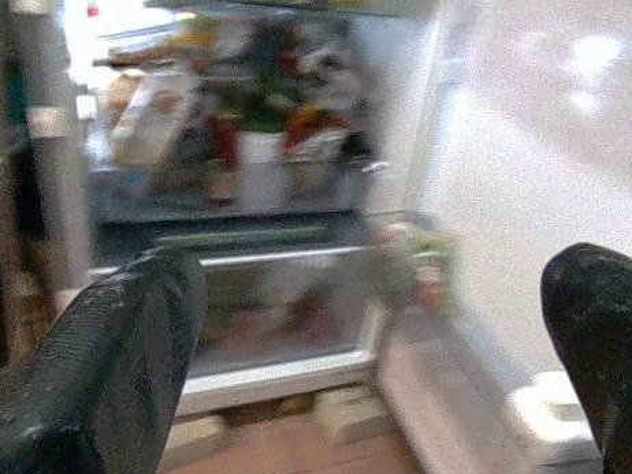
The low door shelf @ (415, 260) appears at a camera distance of 73.9 cm.
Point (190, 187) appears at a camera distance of 90.6 cm.
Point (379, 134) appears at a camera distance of 94.1 cm.
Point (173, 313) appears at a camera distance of 8.5 cm.
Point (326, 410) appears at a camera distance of 102.7 cm.
